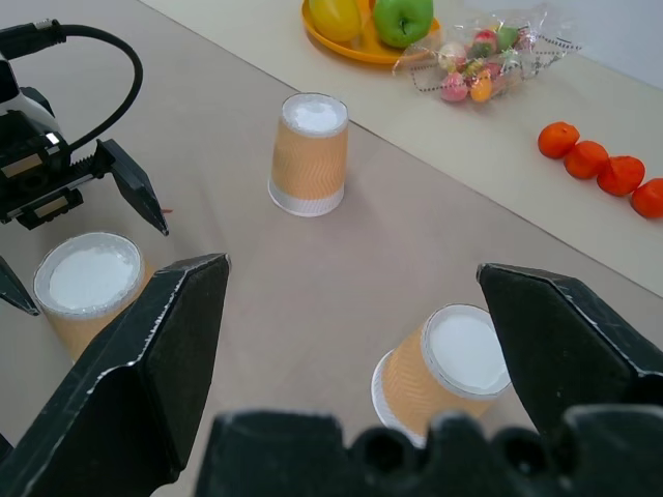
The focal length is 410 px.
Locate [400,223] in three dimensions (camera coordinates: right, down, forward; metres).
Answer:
(0.068, -0.023, 0.383)

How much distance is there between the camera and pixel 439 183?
42.1 centimetres

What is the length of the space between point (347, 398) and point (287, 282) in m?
0.101

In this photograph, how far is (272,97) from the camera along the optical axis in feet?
1.537

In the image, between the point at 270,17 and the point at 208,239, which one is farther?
the point at 270,17

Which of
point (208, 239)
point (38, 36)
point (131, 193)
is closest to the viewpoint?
point (38, 36)

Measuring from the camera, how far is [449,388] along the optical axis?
8.04 inches

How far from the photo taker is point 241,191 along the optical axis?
378 mm

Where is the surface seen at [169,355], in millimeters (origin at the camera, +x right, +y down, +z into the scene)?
(-25, 17, 64)

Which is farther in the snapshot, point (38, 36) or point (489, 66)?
point (489, 66)

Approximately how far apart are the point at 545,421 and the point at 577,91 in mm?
630

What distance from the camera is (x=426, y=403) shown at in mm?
229

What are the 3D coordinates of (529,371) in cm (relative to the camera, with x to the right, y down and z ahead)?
(4.0, 2.4, 8.0)

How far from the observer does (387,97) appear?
499 mm

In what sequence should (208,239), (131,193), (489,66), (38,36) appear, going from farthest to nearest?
(489,66), (208,239), (131,193), (38,36)

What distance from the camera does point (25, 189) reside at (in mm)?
236

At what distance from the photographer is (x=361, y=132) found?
0.454 meters

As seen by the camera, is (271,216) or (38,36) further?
(271,216)

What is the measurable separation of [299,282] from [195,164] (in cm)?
16.0

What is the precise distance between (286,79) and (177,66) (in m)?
0.127

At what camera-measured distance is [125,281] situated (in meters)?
0.203

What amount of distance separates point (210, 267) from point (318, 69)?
18.95 inches

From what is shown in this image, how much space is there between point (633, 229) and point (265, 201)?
0.375 m
